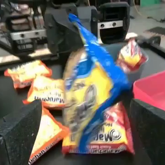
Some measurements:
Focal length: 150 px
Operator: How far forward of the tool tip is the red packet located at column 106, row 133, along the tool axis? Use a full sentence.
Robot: In the gripper's forward direction, the gap from the tips to the red packet located at column 106, row 133 measures 5.2 in.
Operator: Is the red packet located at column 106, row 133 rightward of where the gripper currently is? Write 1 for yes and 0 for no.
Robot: 1
